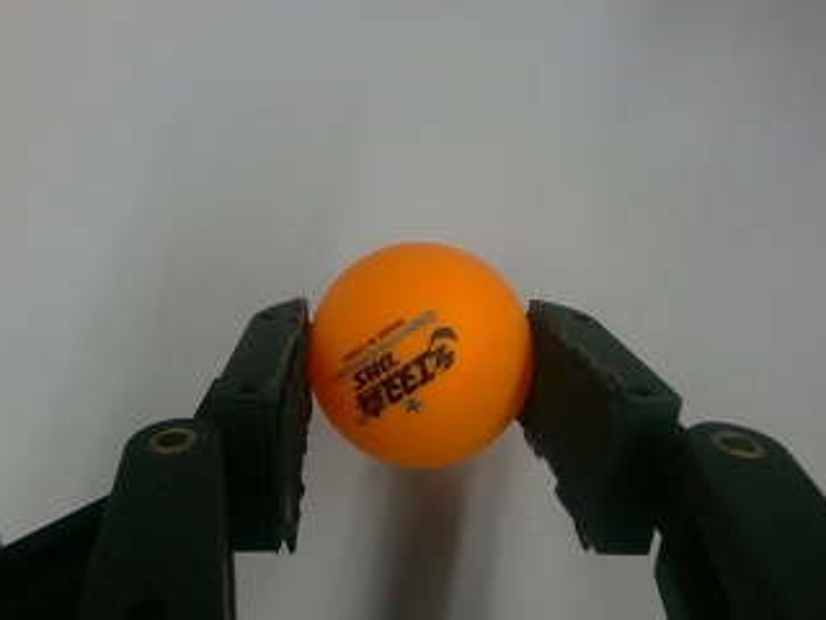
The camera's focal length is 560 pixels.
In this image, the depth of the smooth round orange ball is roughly 75 mm.
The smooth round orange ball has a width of 34 mm.
